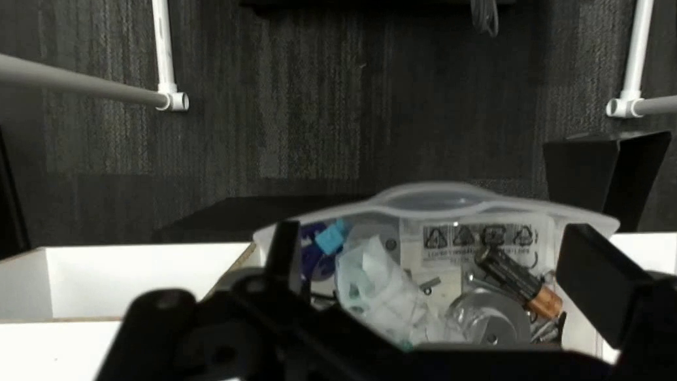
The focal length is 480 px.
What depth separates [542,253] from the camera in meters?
0.25

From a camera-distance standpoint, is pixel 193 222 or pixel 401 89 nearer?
pixel 193 222

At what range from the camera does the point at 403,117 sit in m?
1.14

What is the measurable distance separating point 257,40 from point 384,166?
41.5 cm

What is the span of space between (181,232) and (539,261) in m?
0.54

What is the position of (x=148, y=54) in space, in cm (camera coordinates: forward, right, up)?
(112.2, -44.0, 31.4)

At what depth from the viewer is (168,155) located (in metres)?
1.15

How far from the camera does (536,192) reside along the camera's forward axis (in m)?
1.16

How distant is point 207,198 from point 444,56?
0.65m

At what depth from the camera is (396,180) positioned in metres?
1.15

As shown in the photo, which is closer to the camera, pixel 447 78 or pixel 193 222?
pixel 193 222

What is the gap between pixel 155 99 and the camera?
1016 millimetres

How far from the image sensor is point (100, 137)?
3.741 feet

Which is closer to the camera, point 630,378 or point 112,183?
point 630,378

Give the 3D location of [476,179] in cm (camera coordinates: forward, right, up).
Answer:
(115.2, 33.1, 2.6)

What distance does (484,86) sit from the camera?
3.713 ft

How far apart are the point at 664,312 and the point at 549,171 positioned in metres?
1.12
